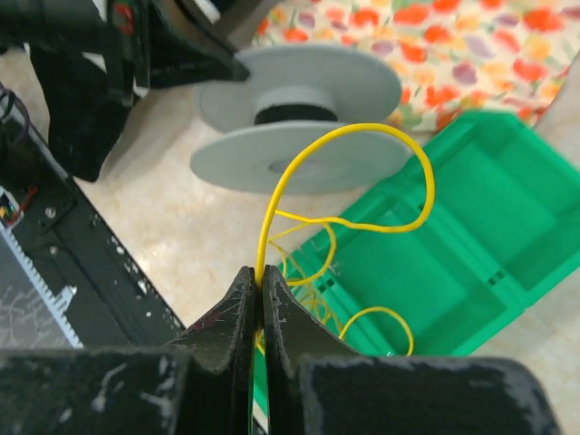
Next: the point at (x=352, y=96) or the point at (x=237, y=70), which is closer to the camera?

The point at (x=237, y=70)

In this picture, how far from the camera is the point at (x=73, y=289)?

Around 502 mm

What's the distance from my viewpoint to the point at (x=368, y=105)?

Around 381 mm

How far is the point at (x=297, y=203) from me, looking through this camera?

Around 480 mm

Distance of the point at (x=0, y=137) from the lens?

Around 459 mm

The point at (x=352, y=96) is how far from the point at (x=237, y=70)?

Around 113 mm

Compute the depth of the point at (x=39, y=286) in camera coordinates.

Around 513 mm

